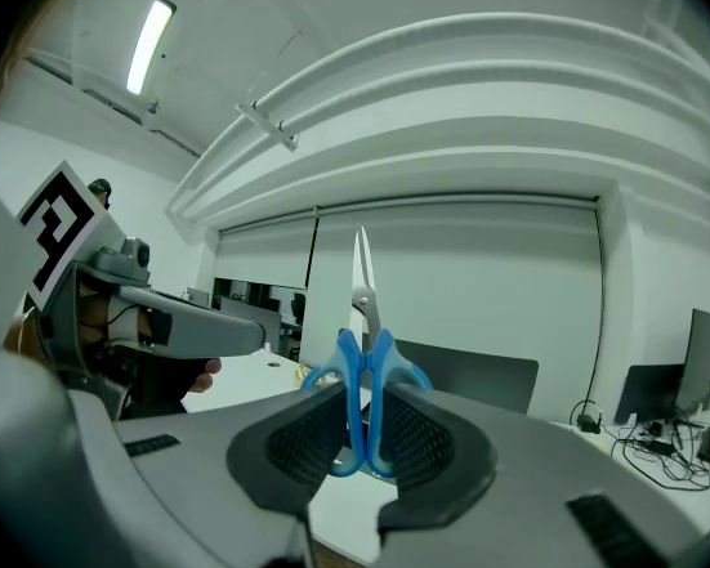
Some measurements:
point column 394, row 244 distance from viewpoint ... 1.12 m.
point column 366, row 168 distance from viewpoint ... 1.05 m.
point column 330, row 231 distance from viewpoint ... 1.39 m.
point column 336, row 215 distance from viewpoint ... 1.39 m.
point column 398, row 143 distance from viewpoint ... 0.95 m.
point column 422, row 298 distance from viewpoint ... 0.99 m.
